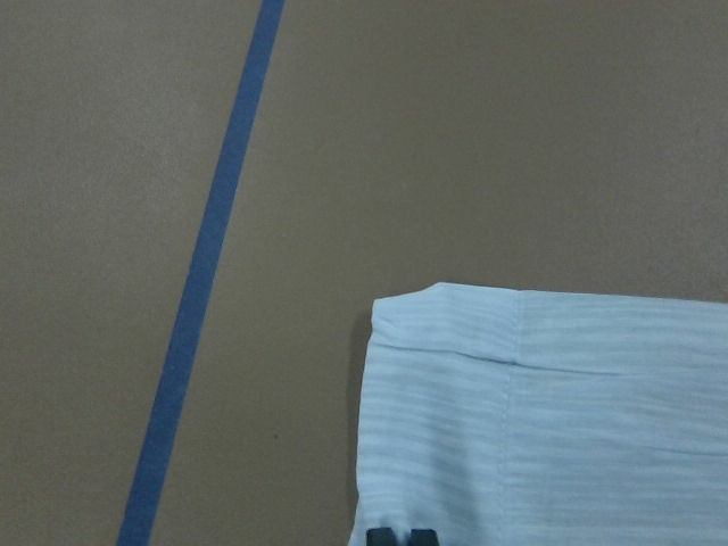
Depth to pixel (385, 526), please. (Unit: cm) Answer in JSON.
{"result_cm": 15.6}
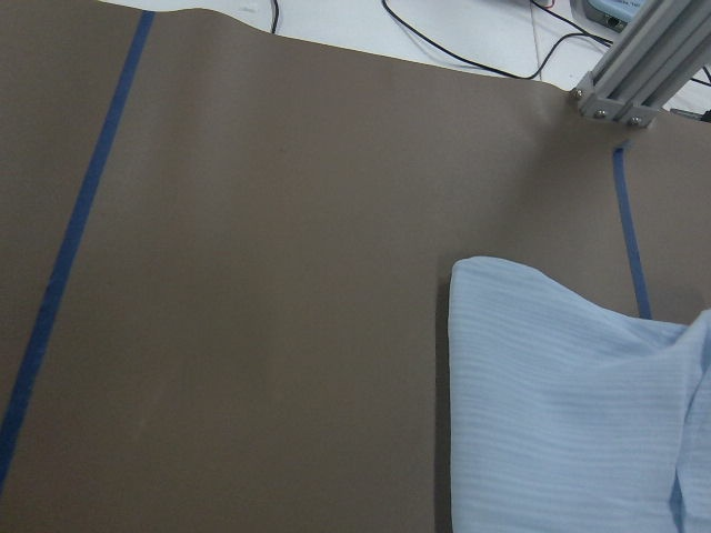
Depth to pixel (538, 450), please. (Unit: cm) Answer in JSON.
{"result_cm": 31.7}
